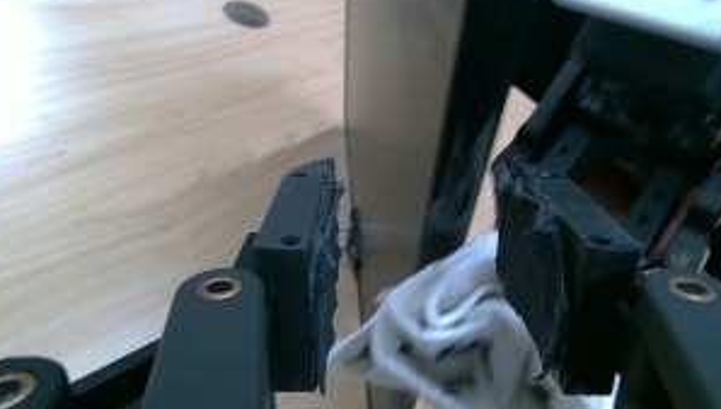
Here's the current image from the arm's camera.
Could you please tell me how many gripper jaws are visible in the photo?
There are two gripper jaws visible.
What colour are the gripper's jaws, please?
Black
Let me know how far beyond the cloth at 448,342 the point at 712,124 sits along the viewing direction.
4.3 cm
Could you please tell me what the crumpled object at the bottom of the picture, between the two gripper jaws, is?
It is a crumpled piece of cloth.
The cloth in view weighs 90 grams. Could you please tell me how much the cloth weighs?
The cloth weighs 90 grams.
